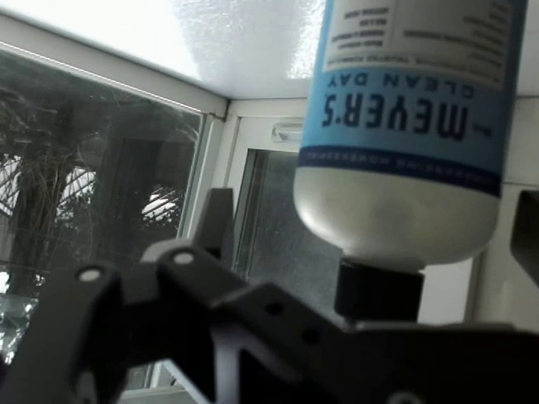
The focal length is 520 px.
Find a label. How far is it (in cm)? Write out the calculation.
Location: (412, 96)
Endpoints: (324, 18), (519, 48)
Size in the image = √((519 - 324)² + (48 - 18)²) = 197 px
True size ≈ 5.8 cm
Distance from the camera = focal length · true size / size in the image = 520 · 5.8 / 197 = 15.3 cm
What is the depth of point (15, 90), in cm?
48.8
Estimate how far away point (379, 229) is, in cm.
14.9
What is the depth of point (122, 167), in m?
0.567
